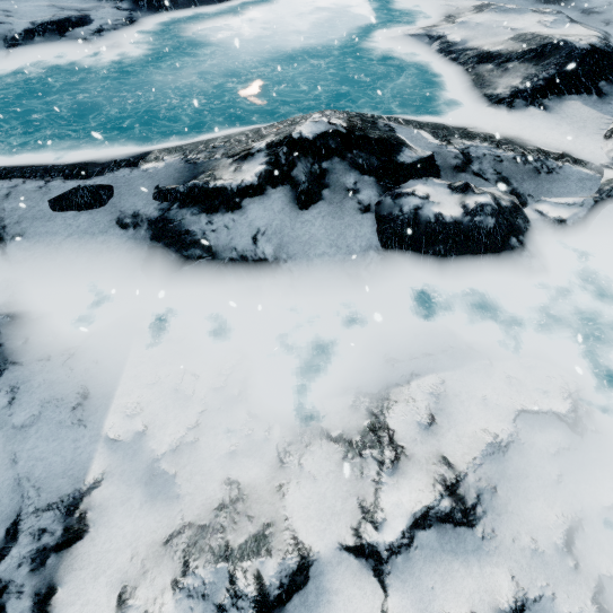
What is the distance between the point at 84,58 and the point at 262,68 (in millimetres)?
4782

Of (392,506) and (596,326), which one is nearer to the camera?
(392,506)

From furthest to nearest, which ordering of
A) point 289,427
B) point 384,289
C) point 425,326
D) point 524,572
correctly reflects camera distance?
point 384,289, point 425,326, point 289,427, point 524,572

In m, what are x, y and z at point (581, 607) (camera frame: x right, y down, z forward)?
(1.96, 2.13, 2.60)

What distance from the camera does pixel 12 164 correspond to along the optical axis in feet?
20.9

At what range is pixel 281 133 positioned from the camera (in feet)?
17.2

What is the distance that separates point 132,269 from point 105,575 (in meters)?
3.25

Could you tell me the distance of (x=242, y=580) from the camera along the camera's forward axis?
2581mm

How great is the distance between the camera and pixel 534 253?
4.71 meters

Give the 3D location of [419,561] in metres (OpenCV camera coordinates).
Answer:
(0.81, 1.80, 2.64)

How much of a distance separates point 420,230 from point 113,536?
4.42 m

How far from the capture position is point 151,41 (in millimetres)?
10468

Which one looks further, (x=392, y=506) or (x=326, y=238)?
(x=326, y=238)

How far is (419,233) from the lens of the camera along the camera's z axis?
4.66 m

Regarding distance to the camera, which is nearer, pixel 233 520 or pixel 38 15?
pixel 233 520

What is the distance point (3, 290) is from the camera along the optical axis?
4673 mm

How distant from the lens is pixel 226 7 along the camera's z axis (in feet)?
40.9

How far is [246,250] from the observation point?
4.70 metres

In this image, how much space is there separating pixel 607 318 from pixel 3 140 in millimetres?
10755

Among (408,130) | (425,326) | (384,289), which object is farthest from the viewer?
(408,130)

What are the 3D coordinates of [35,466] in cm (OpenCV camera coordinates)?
(-228, 134, 327)

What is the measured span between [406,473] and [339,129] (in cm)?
461

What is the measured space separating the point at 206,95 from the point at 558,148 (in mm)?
7651
